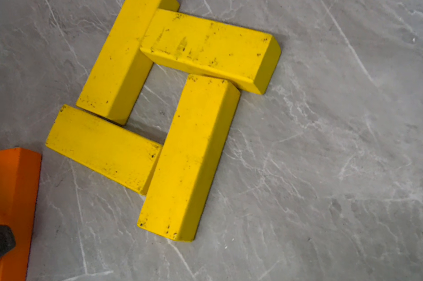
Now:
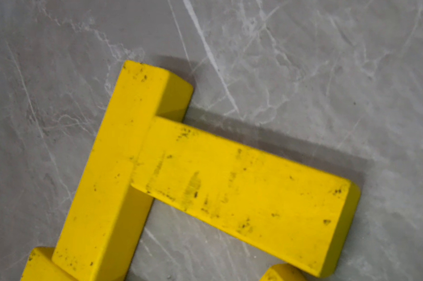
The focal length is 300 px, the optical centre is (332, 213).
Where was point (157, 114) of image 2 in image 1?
[158, 8]
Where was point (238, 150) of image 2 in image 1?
[211, 23]
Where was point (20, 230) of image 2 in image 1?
[42, 99]
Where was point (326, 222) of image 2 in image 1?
[258, 55]
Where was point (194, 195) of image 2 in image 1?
[183, 49]
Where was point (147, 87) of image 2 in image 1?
out of view
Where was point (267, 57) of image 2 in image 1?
out of view
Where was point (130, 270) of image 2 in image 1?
[133, 112]
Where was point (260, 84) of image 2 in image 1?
out of view
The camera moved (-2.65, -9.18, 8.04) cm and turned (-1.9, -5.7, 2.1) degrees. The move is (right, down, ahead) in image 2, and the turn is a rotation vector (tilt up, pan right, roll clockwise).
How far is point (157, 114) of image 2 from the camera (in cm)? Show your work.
In image 1: (158, 8)
Lens distortion: small, but non-square pixels can throw off triangulation
Depth: about 12.5 cm
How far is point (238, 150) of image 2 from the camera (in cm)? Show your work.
In image 1: (211, 23)
Lens distortion: small, but non-square pixels can throw off triangulation
Depth: about 10.7 cm
